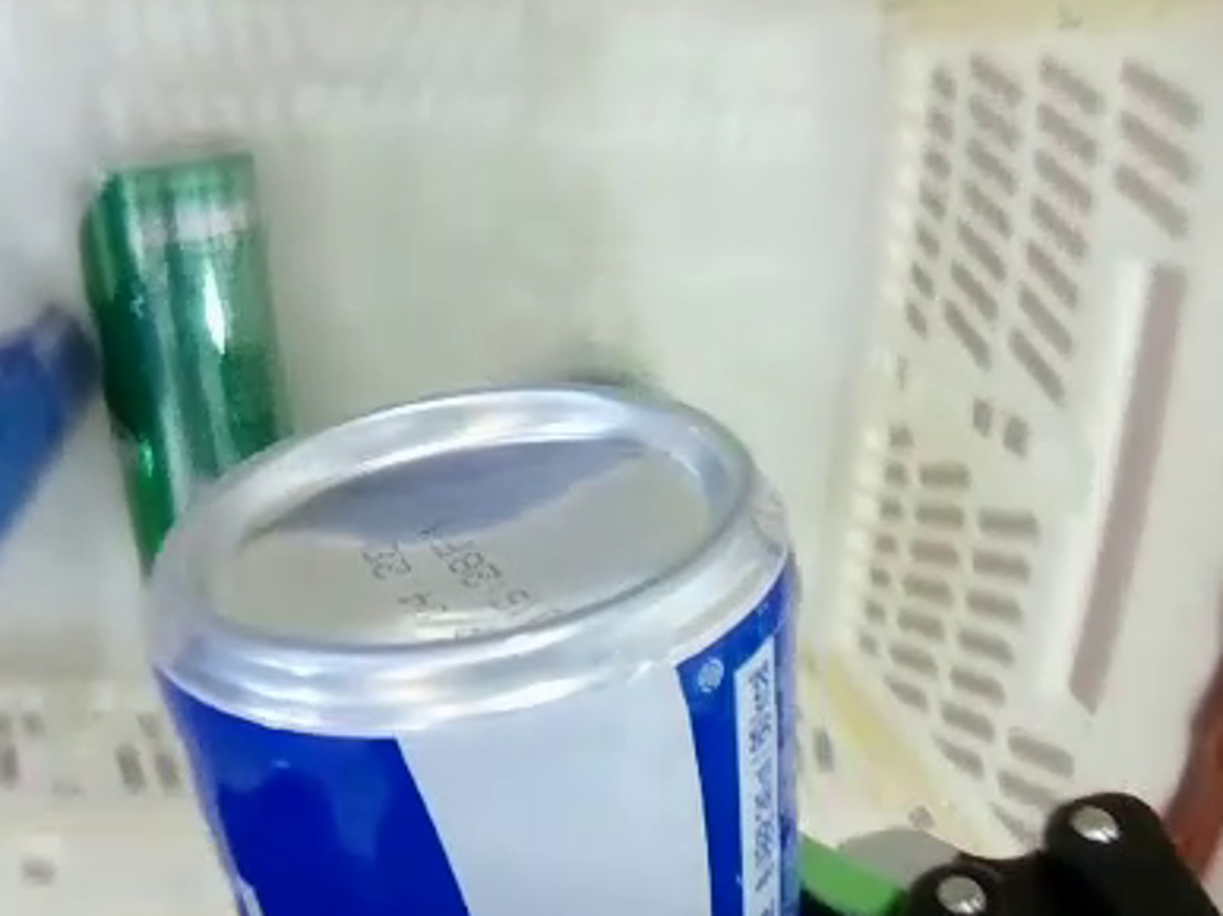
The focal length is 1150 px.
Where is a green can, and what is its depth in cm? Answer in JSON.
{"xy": [184, 339], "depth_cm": 29.9}
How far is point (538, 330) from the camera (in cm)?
35.8
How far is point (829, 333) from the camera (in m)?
0.365
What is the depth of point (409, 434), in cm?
11.6
